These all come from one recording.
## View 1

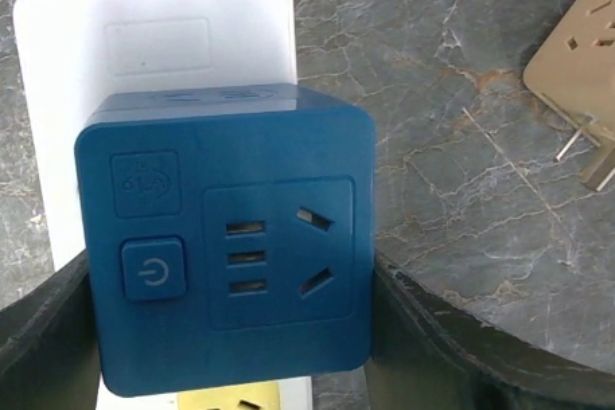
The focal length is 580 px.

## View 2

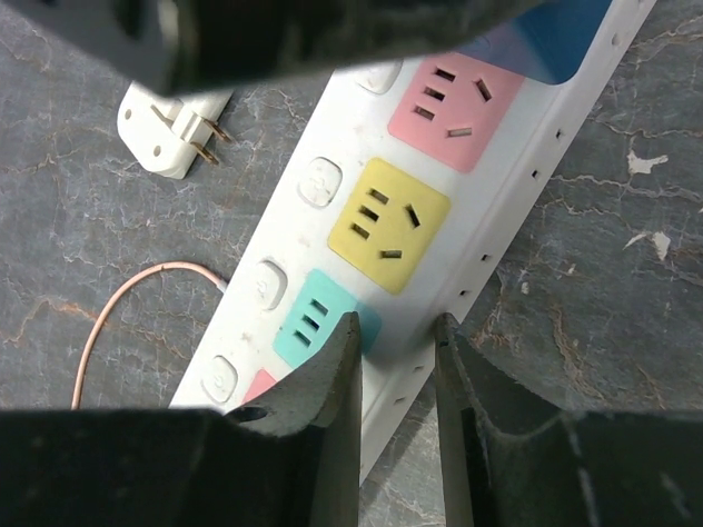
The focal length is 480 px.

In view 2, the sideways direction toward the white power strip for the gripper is right.
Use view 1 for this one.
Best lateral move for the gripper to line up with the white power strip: left.
